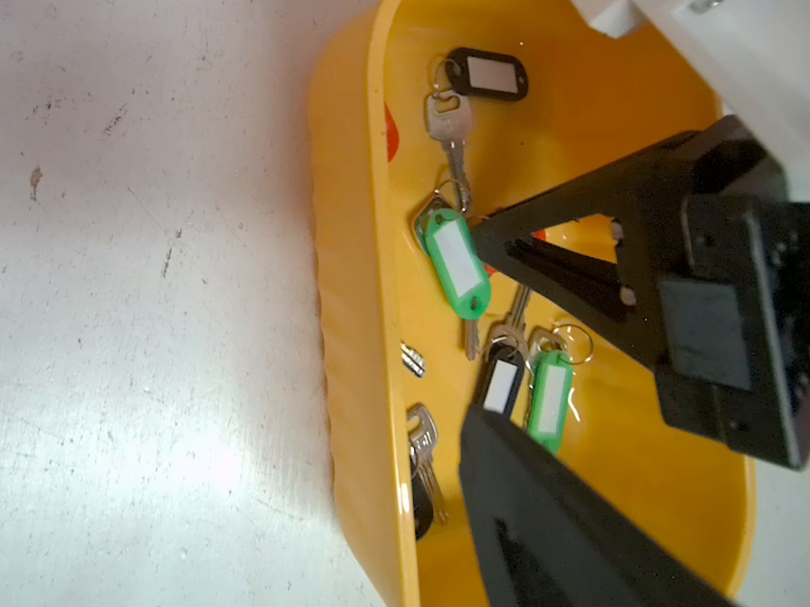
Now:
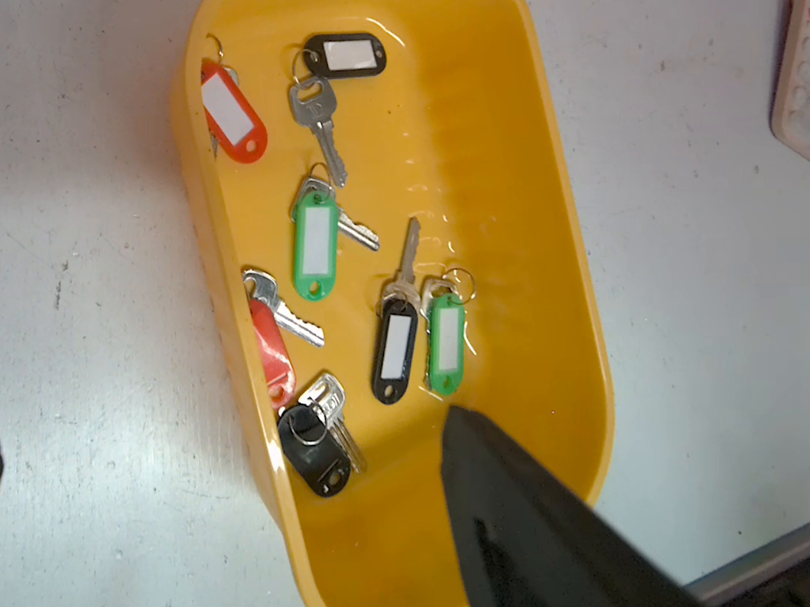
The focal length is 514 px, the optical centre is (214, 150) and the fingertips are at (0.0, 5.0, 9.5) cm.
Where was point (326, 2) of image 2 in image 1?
[480, 16]
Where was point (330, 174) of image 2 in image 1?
[457, 195]
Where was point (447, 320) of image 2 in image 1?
[552, 379]
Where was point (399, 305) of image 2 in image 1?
[507, 351]
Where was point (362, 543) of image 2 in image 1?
[439, 601]
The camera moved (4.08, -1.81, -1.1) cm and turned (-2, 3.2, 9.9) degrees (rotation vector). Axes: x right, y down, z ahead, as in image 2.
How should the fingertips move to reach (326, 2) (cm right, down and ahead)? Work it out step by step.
In image 1: (480, 16)
Lens distortion: small
With the camera's turn undone = (480, 16) rotated by (2, -3.2, -9.9) degrees = (420, -40)
Shift in x = 420 - 326 = 94 px
Pixels from centre = 420 - 214 = 206 px
Depth = (focal length · move right - pixels from centre · move ahead) / shift = (514 · 4.08 - 206 · (-1.1)) / 94 = (2097.12 - (-226.6)) / 94 = 2323.72 / 94 = 24.7 cm
Right of the camera ≈ 5.4 cm
Down from the camera ≈ -6.7 cm
Offset = (right, down, depth) - fingertips = (5.4, -6.7, 24.7) - (0.0, 5.0, 9.5) = (5.4, -11.7, 15.2) cm
If I closed now, would that point be between the fingertips? no
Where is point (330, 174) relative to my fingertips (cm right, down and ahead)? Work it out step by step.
In image 1: (457, 195)
Lens distortion: small
With the camera's turn undone = (457, 195) rotated by (2, -3.2, -9.9) degrees = (425, 137)
Shift in x = 425 - 330 = 95 px
Pixels from centre = 425 - 214 = 211 px
Depth = (focal length · move right - pixels from centre · move ahead) / shift = (514 · 4.08 - 211 · (-1.1)) / 95 = (2097.12 - (-232.1)) / 95 = 2329.22 / 95 = 24.5 cm
Right of the camera = (x - centre x) · depth / focal length = (330 - 214) · 24.5 / 514 = 5.5 cm
Down from the camera = (y - centre y) · depth / focal length = (174 - 150) · 24.5 / 514 = 1.1 cm
Offset = (right, down, depth) - fingertips = (5.5, 1.1, 24.5) - (0.0, 5.0, 9.5) = (5.5, -3.9, 15.0) cm
If I closed now, would that point be between the fingertips? no
